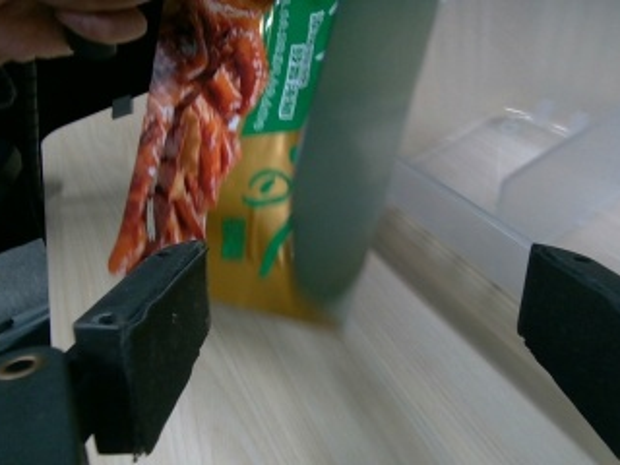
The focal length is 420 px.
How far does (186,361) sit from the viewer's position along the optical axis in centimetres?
8.7

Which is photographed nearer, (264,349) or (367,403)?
(367,403)

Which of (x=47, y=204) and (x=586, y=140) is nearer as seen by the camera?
(x=586, y=140)

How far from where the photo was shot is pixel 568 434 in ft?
0.497

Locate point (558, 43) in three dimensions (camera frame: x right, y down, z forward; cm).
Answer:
(15.1, -11.5, 25.0)

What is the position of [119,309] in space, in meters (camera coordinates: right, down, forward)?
(-0.031, 0.012, 0.069)

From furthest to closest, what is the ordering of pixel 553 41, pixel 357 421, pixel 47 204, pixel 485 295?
pixel 47 204, pixel 553 41, pixel 485 295, pixel 357 421

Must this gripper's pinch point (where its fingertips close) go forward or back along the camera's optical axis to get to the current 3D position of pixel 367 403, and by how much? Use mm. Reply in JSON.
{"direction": "forward", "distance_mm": 64}

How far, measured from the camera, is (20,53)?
216 mm

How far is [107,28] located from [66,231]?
161mm

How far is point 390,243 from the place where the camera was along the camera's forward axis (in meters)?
0.234

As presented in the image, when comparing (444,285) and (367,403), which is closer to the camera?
(367,403)

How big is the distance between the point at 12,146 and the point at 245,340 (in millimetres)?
251

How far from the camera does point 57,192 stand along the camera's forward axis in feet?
1.140

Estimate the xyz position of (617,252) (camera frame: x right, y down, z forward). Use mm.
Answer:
(150, 10, 199)

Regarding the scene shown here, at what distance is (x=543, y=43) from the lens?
258 millimetres

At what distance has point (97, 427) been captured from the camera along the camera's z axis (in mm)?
67

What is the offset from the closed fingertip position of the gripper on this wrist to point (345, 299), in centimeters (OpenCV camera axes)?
(0.6, 2.8, 10.3)

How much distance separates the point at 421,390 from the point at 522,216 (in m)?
0.088

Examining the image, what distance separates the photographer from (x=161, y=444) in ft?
0.598

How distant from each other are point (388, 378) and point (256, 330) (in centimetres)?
7.0

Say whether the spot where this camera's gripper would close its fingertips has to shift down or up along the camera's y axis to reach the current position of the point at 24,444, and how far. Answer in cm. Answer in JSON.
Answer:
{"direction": "down", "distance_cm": 1.8}

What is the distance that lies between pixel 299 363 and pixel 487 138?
0.638 feet

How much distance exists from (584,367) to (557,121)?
0.253 meters

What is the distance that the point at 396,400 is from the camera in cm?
17.4

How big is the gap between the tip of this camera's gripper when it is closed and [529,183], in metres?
0.104

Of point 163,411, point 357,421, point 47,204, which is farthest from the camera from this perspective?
point 47,204
